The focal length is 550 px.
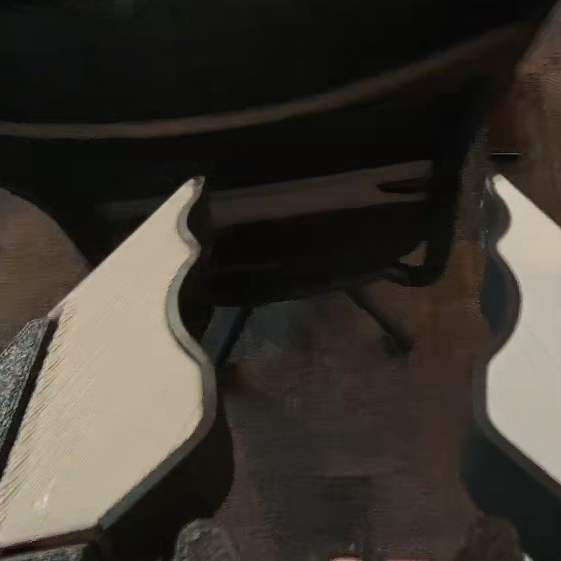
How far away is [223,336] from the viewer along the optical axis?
1.221 meters

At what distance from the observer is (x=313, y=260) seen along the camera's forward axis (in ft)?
2.559

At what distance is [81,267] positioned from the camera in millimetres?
1324

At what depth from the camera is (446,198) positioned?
67.0 cm

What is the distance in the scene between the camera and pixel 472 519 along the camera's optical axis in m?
1.044

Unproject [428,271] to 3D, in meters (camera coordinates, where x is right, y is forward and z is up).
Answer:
(0.229, 0.807, 0.017)

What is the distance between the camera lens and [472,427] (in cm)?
7.7

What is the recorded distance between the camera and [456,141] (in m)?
0.534

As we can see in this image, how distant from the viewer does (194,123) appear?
0.308 meters

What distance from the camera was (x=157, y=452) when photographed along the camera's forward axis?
0.073m
